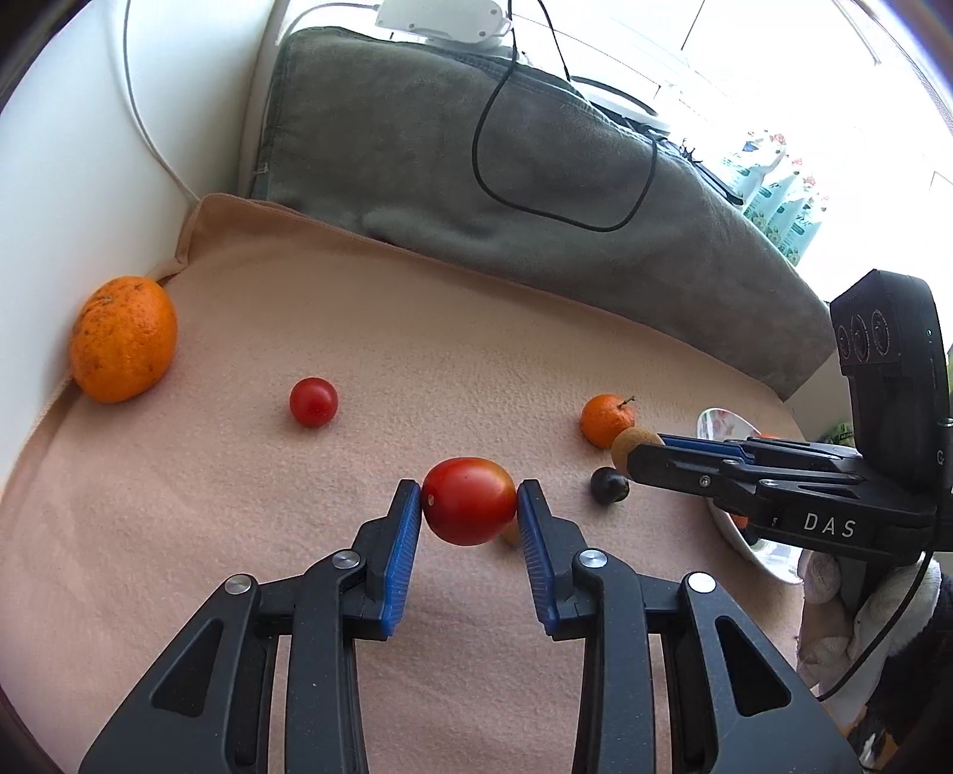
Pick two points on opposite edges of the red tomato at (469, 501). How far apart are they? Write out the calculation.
True size: about 3.0 cm
Endpoints: (469, 457), (469, 546)
Size in pixels = 546 - 457 = 89 px
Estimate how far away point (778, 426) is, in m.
0.392
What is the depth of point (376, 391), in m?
0.203
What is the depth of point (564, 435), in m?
0.232
